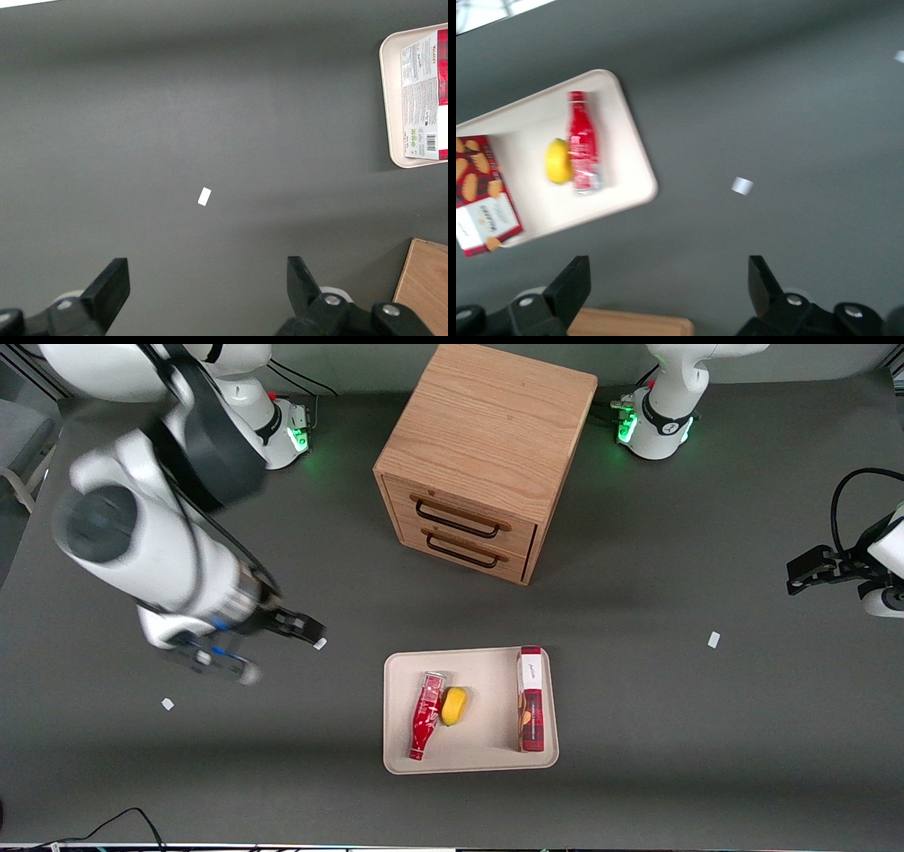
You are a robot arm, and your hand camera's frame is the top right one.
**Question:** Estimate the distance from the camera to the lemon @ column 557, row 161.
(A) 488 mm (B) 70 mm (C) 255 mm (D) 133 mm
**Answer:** (A)

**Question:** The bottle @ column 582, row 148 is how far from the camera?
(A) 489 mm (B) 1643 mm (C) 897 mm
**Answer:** (A)

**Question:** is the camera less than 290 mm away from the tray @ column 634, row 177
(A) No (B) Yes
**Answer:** (A)

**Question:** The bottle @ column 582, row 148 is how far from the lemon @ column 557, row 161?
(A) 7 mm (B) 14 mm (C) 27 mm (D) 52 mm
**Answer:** (D)

